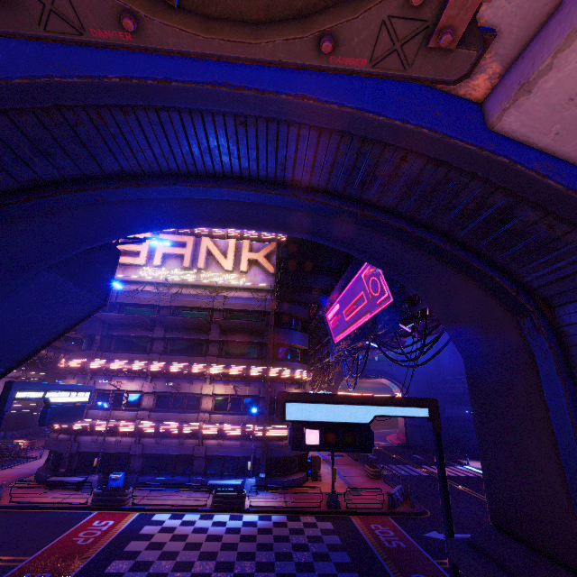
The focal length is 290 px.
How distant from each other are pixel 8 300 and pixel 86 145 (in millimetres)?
7358

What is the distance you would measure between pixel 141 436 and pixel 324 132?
88.5ft

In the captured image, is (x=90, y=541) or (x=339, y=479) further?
(x=339, y=479)

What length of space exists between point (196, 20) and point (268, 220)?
17.6 ft

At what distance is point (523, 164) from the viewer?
3957mm

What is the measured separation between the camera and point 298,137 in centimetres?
499

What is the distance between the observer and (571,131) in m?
3.75

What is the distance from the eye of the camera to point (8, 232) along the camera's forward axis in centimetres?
667

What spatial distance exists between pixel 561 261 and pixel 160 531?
2134cm

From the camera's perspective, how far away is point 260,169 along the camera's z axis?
19.0 feet

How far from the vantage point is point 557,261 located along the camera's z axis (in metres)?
4.93

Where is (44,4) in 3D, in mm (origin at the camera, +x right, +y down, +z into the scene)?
(-2434, -2829, 2879)

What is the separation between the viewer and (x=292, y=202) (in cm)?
622

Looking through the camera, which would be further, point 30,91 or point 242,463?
point 242,463

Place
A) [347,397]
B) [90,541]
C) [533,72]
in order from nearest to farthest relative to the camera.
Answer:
[533,72], [347,397], [90,541]

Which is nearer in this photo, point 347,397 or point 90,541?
point 347,397

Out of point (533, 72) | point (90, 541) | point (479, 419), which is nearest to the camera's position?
point (533, 72)

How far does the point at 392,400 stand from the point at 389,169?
7.37m

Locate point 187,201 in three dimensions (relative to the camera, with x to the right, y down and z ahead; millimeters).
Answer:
(-2675, -2315, 7676)

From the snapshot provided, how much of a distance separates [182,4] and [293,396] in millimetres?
9024

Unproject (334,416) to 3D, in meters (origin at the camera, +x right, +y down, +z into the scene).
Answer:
(1.47, 4.05, 9.16)

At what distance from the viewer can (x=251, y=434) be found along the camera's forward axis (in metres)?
23.6

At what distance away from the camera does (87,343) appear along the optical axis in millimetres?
25828
